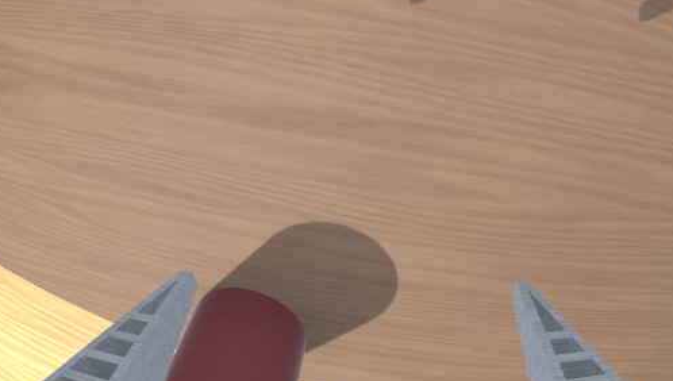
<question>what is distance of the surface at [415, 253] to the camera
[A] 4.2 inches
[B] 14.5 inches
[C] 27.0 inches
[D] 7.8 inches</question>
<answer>[D] 7.8 inches</answer>
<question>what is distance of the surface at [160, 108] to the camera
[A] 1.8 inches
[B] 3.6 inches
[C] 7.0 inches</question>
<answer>[C] 7.0 inches</answer>
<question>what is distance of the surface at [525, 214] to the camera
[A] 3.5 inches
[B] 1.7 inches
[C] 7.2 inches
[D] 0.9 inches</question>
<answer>[C] 7.2 inches</answer>
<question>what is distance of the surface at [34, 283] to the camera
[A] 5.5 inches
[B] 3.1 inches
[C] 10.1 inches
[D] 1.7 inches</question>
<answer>[C] 10.1 inches</answer>
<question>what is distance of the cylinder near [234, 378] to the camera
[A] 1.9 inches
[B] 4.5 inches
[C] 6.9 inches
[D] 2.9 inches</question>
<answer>[C] 6.9 inches</answer>
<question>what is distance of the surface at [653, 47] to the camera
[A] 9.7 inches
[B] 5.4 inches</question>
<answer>[B] 5.4 inches</answer>
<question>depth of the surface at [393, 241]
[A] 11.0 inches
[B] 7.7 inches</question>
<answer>[B] 7.7 inches</answer>
